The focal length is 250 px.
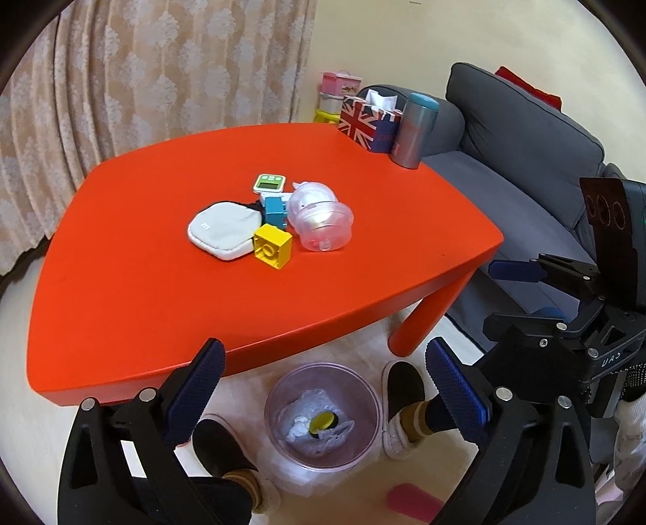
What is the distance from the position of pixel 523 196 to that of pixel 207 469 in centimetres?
131.9

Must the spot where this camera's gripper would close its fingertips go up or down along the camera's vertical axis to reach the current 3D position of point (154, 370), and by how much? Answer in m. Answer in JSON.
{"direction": "down", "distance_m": 0.041}

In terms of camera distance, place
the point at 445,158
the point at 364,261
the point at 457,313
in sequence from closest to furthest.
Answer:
the point at 364,261 → the point at 445,158 → the point at 457,313

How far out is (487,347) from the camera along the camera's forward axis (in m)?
0.710

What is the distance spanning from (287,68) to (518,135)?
120.0 cm

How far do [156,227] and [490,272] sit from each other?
1.211 feet

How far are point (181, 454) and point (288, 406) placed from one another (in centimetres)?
32.3

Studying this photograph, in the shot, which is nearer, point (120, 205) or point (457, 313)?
point (120, 205)

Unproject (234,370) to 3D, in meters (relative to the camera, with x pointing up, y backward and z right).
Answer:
(-0.084, -0.195, -0.080)

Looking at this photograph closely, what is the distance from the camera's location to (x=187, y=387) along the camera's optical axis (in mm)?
72

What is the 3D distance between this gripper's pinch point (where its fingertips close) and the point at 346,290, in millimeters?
107

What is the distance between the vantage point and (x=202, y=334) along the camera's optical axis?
0.180 metres

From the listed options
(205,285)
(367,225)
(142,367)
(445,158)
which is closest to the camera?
(142,367)

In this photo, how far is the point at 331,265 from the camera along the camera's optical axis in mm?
252

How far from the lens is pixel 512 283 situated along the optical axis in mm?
536

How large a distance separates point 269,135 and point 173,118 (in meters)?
0.793

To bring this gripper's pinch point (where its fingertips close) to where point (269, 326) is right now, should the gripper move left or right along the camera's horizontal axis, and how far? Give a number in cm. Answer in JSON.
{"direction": "left", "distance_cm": 4.7}

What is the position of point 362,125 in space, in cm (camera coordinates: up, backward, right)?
(32.9, -47.7, 8.1)

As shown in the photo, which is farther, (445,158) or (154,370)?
(445,158)

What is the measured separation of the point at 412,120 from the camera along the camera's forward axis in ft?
1.286

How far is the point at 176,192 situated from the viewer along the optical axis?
11.79 inches

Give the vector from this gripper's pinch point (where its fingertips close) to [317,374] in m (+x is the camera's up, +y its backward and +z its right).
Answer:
(-0.179, -0.364, -0.019)

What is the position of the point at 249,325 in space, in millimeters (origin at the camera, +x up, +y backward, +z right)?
(-42, -194, -63)

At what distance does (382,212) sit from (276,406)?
44.4cm

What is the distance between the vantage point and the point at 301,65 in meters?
1.017

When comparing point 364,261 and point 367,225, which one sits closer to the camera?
point 364,261

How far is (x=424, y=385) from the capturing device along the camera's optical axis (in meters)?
0.635
